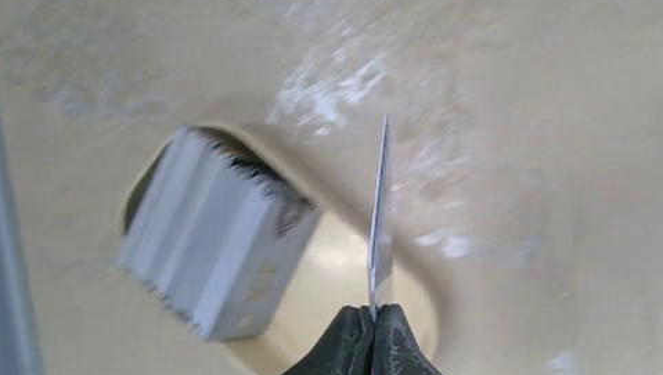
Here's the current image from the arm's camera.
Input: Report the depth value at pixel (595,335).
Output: 31.6 centimeters.
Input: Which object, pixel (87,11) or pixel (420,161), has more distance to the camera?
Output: Pixel (87,11).
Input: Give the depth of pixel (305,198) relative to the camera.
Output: 33.6 centimeters.
